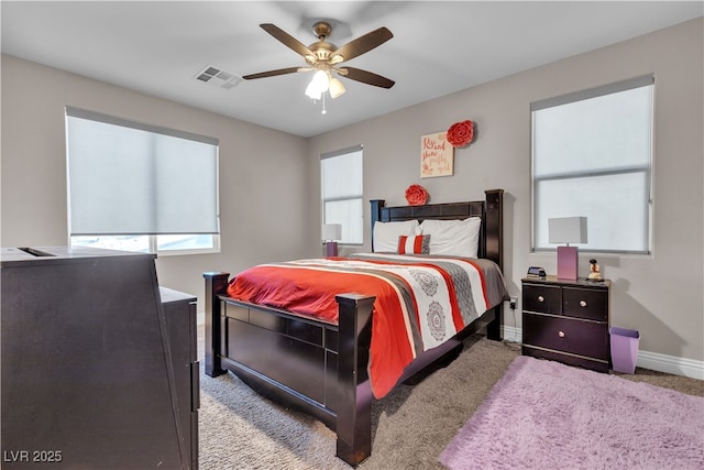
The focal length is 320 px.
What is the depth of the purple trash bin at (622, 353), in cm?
240.8
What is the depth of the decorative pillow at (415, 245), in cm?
338.5
